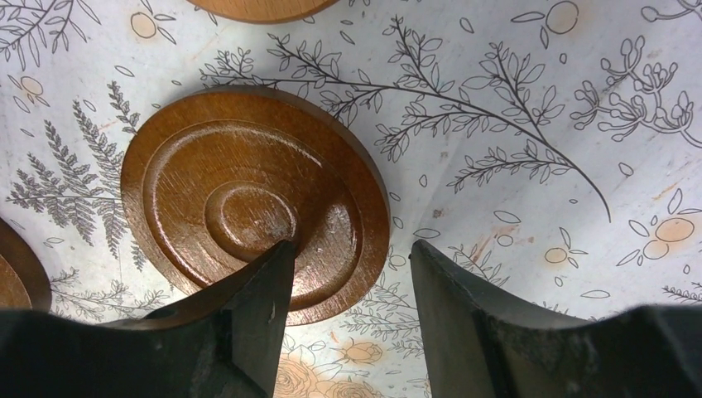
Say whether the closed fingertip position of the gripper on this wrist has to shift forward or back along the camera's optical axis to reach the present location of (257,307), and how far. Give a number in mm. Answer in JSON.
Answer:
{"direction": "back", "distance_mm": 54}

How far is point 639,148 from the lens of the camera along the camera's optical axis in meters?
0.122

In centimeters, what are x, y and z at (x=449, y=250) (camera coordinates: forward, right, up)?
(15.1, 4.0, -2.0)

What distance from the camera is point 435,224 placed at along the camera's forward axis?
0.146 meters

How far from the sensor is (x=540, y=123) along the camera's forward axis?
4.78 inches

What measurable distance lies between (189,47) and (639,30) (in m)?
0.142

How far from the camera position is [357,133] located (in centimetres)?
13.0

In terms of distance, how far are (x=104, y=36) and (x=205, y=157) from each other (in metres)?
0.053

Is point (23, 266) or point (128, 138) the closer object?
point (128, 138)

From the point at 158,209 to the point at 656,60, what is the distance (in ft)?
0.595

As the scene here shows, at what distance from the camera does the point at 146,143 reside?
13.0 centimetres

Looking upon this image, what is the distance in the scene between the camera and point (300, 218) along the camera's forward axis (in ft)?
0.459

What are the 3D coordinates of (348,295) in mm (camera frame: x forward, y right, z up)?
(157, -3, -41)

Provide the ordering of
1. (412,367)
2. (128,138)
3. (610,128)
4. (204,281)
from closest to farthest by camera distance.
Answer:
1. (610,128)
2. (128,138)
3. (204,281)
4. (412,367)

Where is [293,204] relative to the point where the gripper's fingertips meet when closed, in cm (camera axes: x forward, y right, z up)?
(-1.3, -2.2, 1.8)

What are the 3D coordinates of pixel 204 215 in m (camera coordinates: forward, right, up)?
(0.144, -0.060, -0.005)

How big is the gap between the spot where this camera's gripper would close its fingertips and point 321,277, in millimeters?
19

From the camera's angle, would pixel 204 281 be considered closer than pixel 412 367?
Yes

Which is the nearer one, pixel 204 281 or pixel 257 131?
pixel 257 131

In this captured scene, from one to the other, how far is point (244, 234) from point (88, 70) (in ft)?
0.270

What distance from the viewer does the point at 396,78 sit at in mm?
119

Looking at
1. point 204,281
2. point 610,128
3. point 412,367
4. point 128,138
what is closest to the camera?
point 610,128

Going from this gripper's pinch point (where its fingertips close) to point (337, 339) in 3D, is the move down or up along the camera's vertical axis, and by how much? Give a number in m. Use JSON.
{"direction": "down", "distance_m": 0.053}

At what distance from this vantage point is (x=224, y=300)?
8.3cm

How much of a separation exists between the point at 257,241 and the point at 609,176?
136mm

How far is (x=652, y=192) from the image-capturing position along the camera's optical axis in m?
0.129
